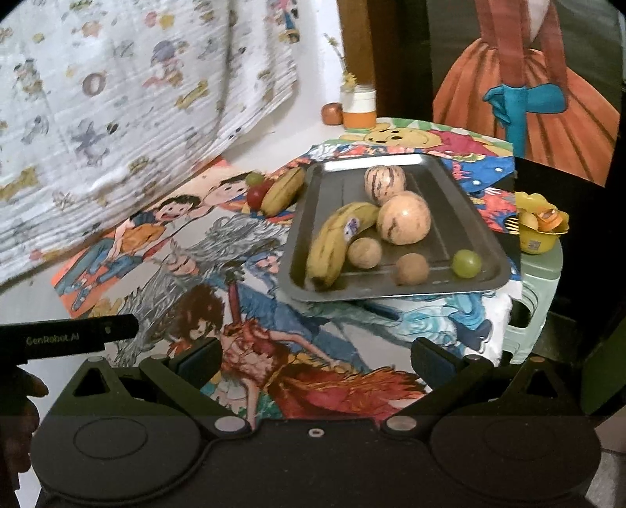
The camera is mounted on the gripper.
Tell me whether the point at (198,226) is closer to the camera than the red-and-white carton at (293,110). I can't see the red-and-white carton here.
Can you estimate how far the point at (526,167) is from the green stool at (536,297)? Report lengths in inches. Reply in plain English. As the crow flies, the green stool at (536,297) to the point at (526,167) is 15.3 inches.
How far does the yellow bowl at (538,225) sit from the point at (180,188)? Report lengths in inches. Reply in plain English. The distance from the point at (180,188) to the yellow bowl at (538,225) is 31.0 inches.
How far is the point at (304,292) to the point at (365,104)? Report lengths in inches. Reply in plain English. A straight line from the point at (304,292) to the point at (365,104) would be 21.0 inches long.
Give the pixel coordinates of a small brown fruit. (331,113)
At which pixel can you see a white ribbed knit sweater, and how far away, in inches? This photo doesn't show any white ribbed knit sweater.
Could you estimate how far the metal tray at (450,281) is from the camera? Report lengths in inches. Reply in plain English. The range from the camera to the metal tray at (450,281) is 9.0 inches.
